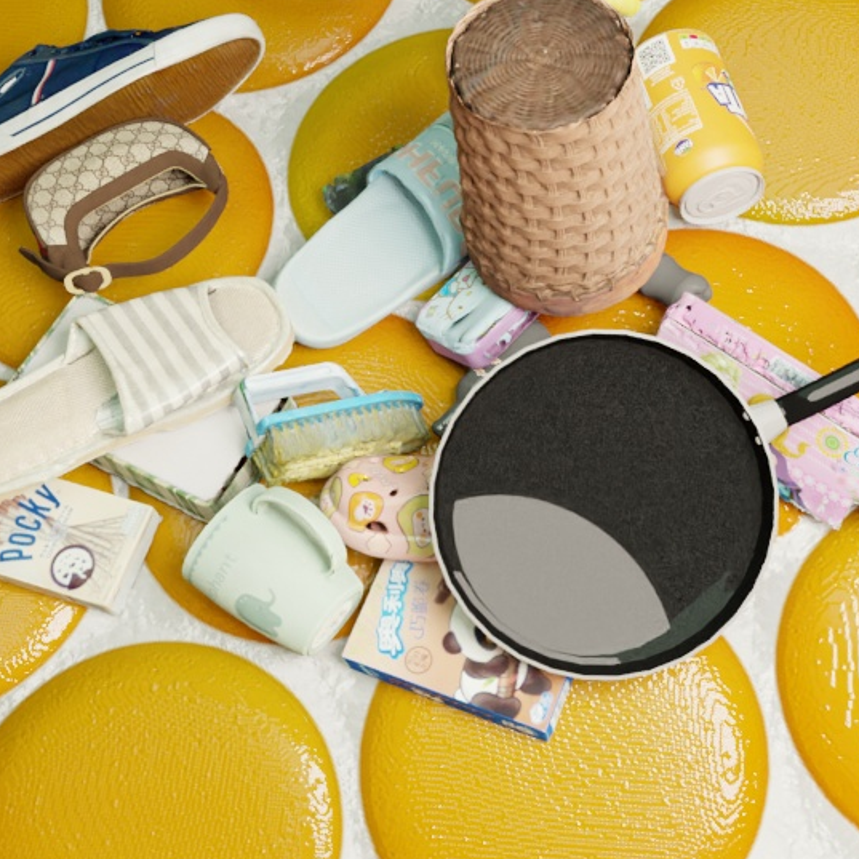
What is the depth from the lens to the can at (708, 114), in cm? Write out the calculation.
Opposite edges: (680, 28), (724, 222)
Real size across the view ≈ 15.5 cm
Size in the image = √((724 - 680)² + (222 - 28)²) = 199 px
Focal length ≈ 1470 px
Distance from the camera = focal length · real size / size in the image = 1470 · 15.5 / 199 = 114.5 cm
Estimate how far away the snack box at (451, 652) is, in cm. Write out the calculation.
Opposite edges: (360, 607), (570, 689)
Real size across the view ≈ 15.4 cm
Size in the image = √((570 - 360)² + (689 - 607)²) = 225 px
Distance from the camera = focal length · real size / size in the image = 1470 · 15.4 / 225 = 100.6 cm
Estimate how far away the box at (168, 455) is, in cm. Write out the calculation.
Opposite edges: (46, 334), (238, 490)
Real size across the view ≈ 18.6 cm
Size in the image = √((238 - 46)² + (490 - 334)²) = 247 px
Distance from the camera = focal length · real size / size in the image = 1470 · 18.6 / 247 = 110.7 cm
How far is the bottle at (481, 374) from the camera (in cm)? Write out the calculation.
Opposite edges: (430, 427), (543, 324)
Real size across the view ≈ 11.3 cm
Size in the image = √((543 - 430)² + (427 - 324)²) = 153 px
Distance from the camera = focal length · real size / size in the image = 1470 · 11.3 / 153 = 108.6 cm
